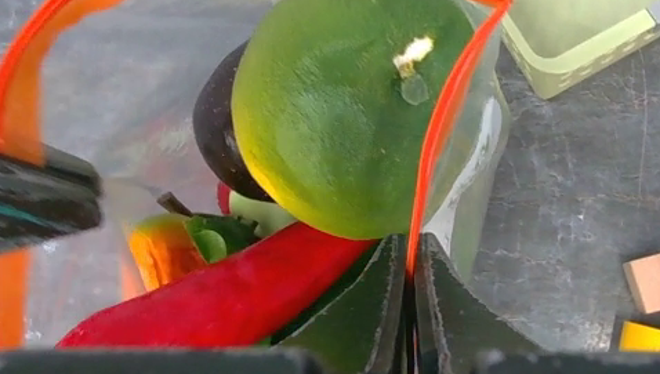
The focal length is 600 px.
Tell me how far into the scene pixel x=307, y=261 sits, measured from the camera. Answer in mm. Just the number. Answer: 195
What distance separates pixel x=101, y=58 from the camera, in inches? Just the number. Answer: 6.0
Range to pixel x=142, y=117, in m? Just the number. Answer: 0.182
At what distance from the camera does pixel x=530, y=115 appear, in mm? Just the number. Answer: 372
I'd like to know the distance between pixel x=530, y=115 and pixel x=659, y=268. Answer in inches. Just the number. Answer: 4.9
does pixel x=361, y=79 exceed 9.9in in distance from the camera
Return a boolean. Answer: False
